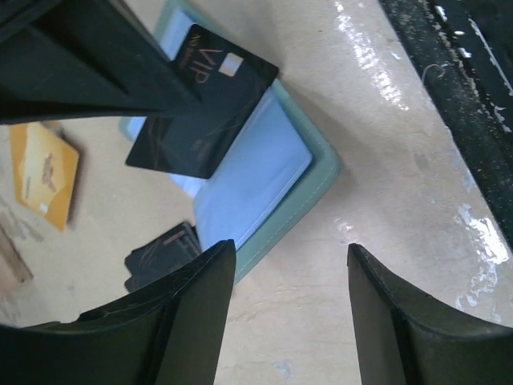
Q: Is it correct to say that the orange card located at x=42, y=172 sits nearer to the camera than the black VIP card located at x=204, y=112?
A: no
Q: Which way does the orange card located at x=42, y=172 slide in the picture if it's pulled away from the black VIP card located at x=204, y=112, left or right?
A: left
Q: Suppose I flip the picture like a mirror. Where does the orange card located at x=42, y=172 land relative to the black VIP card located at x=204, y=112: right or left?
A: right
Q: If the gripper always grabs whichever remaining object is closest to the camera, would it grab the orange card located at x=42, y=172 earlier than the black VIP card located at x=204, y=112?
A: no
